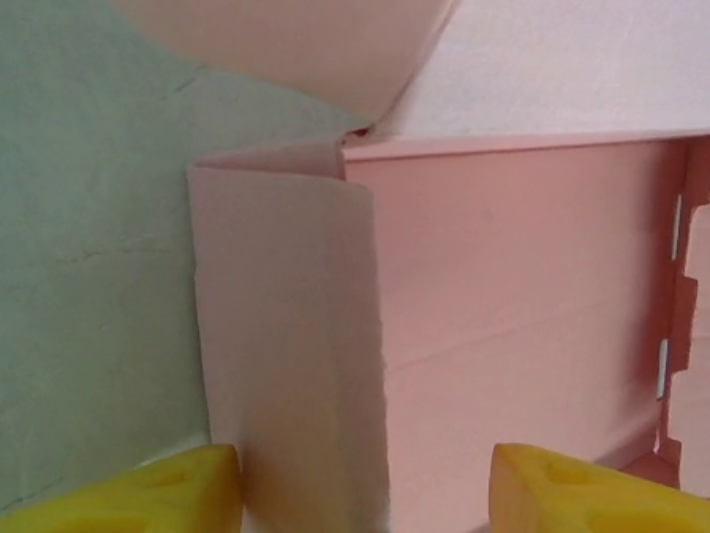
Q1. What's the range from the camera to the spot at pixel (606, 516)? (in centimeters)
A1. around 7 centimeters

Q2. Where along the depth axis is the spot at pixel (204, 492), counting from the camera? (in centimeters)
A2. around 8 centimeters

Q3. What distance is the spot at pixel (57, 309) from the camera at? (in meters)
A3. around 0.09 meters

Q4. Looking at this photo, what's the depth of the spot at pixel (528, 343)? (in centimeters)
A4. around 15 centimeters

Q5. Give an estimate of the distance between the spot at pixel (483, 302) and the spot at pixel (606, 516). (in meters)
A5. around 0.07 meters

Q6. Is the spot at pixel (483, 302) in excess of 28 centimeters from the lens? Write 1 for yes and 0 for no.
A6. 0

